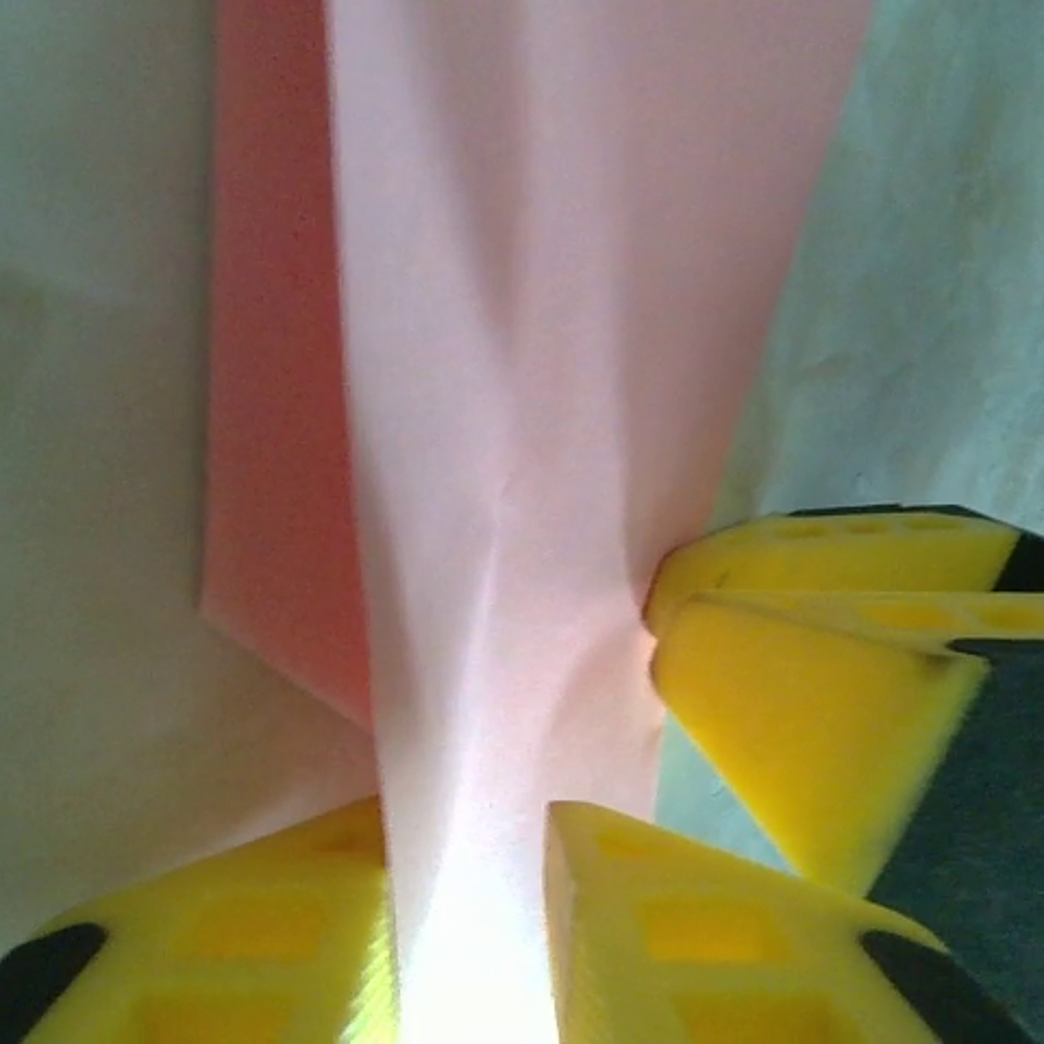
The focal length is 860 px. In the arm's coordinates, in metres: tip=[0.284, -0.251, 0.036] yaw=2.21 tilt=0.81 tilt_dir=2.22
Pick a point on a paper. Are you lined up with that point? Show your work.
Paper: pixel (533, 392)
Going straight down, the gripper lands at: (372, 762)
Gap right in the picture ≈ 0.028 m
Gap up in the picture ≈ 0.041 m
Picture right, in the arm's axes = (cos(yaw), sin(yaw)) = (cos(2.21), sin(2.21)) = (-0.597, 0.803)
Picture up, in the arm's axes = (-sin(yaw), cos(yaw)) = (-0.803, -0.597)
Move = gap right × picture right + gap up × picture up = 0.028 × (-0.597, 0.803) + 0.041 × (-0.803, -0.597) = (-0.050, -0.002) m
New position = tip + move = (0.284, -0.251) + (-0.050, -0.002) = (0.234, -0.253) m
Distance to move = √((-0.050)² + (-0.002)²) = 0.050 m
Lined up (within 0.02 m)? 0.050 ≥ 0.02, so no
